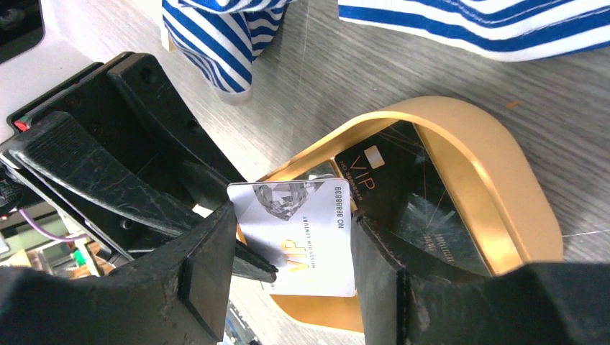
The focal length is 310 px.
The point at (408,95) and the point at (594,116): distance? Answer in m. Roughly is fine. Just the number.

0.07

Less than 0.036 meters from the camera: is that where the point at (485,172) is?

No.

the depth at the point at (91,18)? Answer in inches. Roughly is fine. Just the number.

18

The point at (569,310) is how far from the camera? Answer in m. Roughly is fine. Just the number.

0.03

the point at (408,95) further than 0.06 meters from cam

Yes.

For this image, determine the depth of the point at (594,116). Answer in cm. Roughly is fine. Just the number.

10

